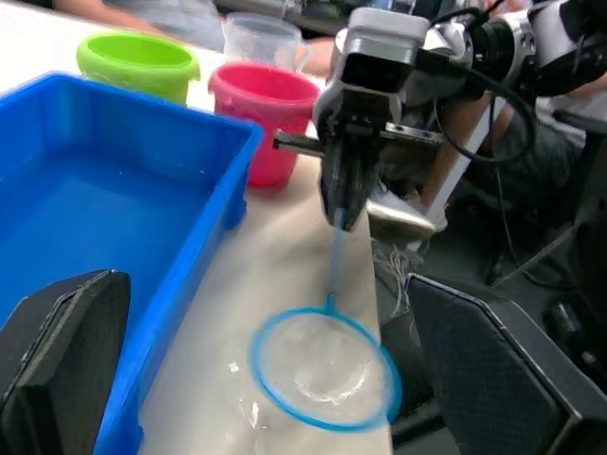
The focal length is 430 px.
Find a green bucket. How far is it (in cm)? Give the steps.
Pixel: (150, 75)
Endpoints: (79, 46), (198, 78)
Apparent span = √((198 − 79)² + (78 − 46)²) = 123 px
Real span ≈ 11.4 cm
Distance from the camera = focal length × real span ÷ apparent span = 430 × 11.4 ÷ 123 = 39.9 cm
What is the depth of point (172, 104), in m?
0.38
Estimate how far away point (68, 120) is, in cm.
38.1
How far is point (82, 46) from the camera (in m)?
0.40
